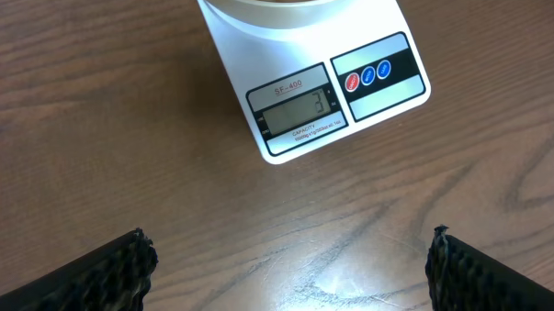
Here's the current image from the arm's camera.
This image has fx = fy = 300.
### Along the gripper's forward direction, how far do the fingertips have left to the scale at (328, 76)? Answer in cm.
16.7 cm

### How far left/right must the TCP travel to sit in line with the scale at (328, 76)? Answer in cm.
Right by 2.9 cm

